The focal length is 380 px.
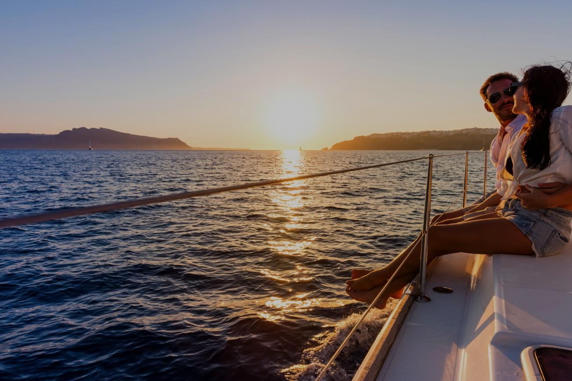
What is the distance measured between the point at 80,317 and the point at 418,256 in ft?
14.5

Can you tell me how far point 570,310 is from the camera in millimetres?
1363

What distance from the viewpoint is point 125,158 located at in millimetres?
74875

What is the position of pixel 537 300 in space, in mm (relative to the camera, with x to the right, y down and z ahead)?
(951, 417, 1449)

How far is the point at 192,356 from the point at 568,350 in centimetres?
342

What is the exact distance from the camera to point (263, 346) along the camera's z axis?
3936mm

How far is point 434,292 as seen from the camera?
2.06 meters

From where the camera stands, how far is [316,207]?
13.2m

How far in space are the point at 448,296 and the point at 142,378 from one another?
114 inches

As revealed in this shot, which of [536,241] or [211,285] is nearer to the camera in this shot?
[536,241]

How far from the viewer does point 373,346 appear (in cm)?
148

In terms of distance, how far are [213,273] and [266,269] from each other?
2.84 feet

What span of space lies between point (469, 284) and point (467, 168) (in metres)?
2.60

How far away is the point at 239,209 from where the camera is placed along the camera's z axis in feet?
42.1

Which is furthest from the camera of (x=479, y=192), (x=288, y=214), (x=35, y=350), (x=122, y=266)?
(x=479, y=192)

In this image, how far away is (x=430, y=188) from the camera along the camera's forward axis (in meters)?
2.09

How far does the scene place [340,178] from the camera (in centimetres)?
2578

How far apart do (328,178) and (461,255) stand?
2420 centimetres

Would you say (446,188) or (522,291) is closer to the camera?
(522,291)

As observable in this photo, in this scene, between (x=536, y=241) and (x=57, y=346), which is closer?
(x=536, y=241)

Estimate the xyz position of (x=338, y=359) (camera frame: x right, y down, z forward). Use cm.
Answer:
(46, 149, 338)

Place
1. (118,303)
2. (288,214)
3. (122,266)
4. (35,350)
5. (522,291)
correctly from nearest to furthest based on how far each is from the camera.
(522,291)
(35,350)
(118,303)
(122,266)
(288,214)

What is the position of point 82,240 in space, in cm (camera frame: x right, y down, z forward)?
(-475, 116, 895)
